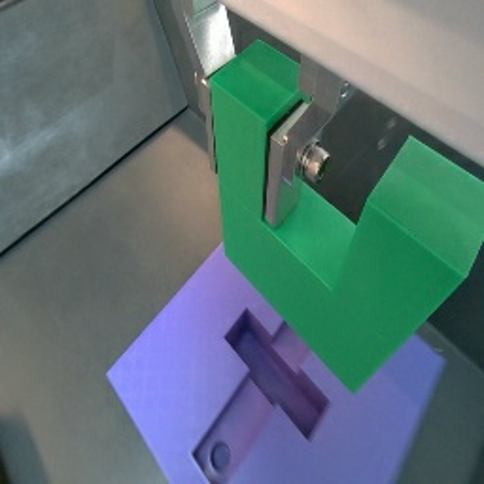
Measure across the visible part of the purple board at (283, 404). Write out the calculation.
Physical span ≈ 25.2 cm
Opposite edges: (138, 339), (403, 459)
Span in pixels = √((403 − 138)² + (459 − 339)²) = 291 px
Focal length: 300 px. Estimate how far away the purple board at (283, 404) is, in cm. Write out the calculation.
Distance from the camera = focal length × physical span / span in pixels = 300 × 25.2 / 291 = 26.0 cm
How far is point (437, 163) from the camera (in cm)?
9.6
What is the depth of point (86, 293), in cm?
37.8
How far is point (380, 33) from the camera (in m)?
0.061
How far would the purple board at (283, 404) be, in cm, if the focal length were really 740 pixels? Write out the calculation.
Distance from the camera = focal length × physical span / span in pixels = 740 × 25.2 / 291 = 64.1 cm
